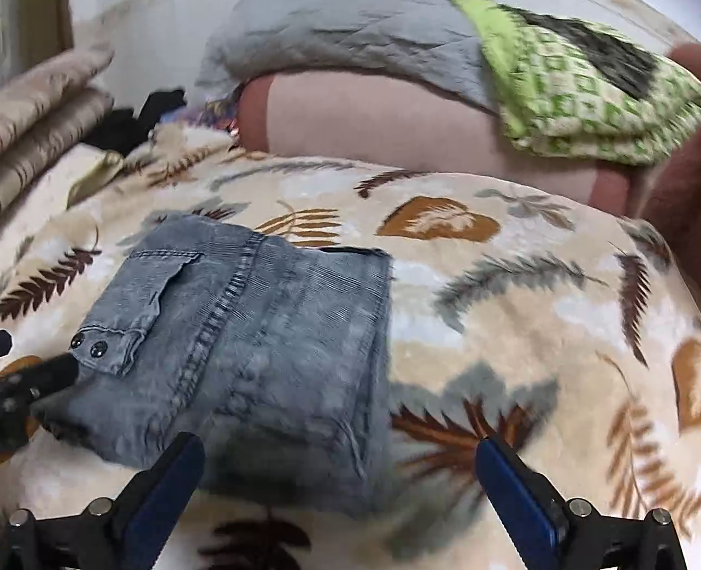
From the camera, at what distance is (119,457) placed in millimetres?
151

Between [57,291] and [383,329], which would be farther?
[57,291]

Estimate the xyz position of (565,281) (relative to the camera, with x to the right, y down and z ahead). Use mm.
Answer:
(229, -12, 305)

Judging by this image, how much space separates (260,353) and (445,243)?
25.1 centimetres

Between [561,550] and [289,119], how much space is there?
0.711 metres

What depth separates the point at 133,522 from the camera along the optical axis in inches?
2.03

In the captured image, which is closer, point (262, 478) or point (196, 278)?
point (262, 478)

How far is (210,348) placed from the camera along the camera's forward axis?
19.6 centimetres

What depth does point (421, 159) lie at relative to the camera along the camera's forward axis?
1.927 ft

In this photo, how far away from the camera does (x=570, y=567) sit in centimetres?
3.9

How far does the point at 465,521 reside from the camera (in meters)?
0.151

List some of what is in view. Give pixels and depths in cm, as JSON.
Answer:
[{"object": "leaf-print blanket", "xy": [521, 334], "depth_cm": 26.0}]

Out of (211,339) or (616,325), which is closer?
(211,339)

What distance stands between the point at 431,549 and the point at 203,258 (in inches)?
10.22

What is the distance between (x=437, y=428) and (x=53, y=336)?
37.0cm

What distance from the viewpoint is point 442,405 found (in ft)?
0.705

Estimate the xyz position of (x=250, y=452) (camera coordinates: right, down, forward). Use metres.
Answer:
(-0.051, 0.083, 0.149)

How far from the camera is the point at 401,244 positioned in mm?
364
